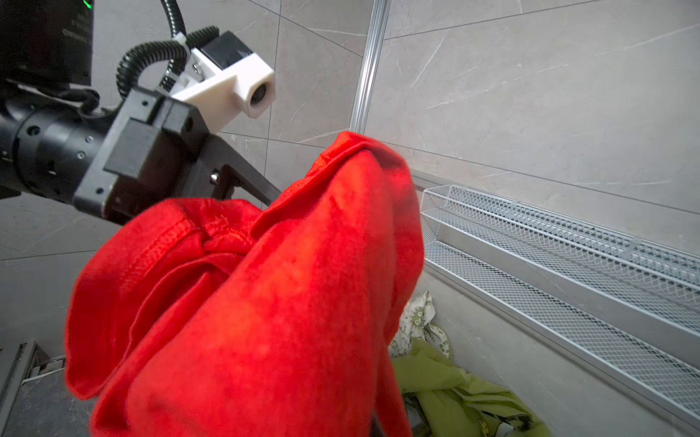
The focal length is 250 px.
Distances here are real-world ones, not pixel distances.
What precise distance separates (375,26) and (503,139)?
47.0 cm

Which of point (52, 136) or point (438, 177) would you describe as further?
point (438, 177)

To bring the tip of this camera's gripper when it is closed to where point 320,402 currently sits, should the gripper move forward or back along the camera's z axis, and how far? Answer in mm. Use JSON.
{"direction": "back", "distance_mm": 30}

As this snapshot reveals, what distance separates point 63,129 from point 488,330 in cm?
67.8

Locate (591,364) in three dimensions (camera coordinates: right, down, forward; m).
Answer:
(0.426, 0.228, 0.407)

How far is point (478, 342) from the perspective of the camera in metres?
0.543

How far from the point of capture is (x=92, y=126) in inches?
5.61

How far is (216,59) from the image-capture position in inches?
6.67

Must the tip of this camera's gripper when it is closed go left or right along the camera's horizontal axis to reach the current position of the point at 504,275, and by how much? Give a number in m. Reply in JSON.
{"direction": "right", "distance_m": 0.336}

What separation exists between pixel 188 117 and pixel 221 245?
0.075 metres

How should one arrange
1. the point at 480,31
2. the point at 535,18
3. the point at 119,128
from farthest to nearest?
the point at 480,31
the point at 535,18
the point at 119,128

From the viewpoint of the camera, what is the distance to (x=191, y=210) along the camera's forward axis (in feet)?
0.356

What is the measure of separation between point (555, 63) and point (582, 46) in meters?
0.034

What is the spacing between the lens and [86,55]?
0.153m

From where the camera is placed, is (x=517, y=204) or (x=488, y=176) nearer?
(x=517, y=204)

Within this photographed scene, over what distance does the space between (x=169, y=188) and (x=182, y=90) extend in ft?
0.215

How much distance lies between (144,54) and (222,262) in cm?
13.6

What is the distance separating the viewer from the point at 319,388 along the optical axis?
61 millimetres

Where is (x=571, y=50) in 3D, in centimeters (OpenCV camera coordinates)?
(39.0, -26.0, 40.5)

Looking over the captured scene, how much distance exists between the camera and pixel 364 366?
0.238ft

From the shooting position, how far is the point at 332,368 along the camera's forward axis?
66mm

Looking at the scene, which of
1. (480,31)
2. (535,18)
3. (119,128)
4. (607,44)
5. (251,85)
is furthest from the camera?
(480,31)

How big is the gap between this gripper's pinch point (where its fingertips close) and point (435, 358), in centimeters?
51.7

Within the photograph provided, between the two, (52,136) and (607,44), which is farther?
(607,44)

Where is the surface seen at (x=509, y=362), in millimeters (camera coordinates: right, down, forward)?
(356, 277, 499)

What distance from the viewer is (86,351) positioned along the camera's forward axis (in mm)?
89

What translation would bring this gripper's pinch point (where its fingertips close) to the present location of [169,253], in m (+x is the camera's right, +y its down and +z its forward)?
(-0.063, -0.038, 0.000)
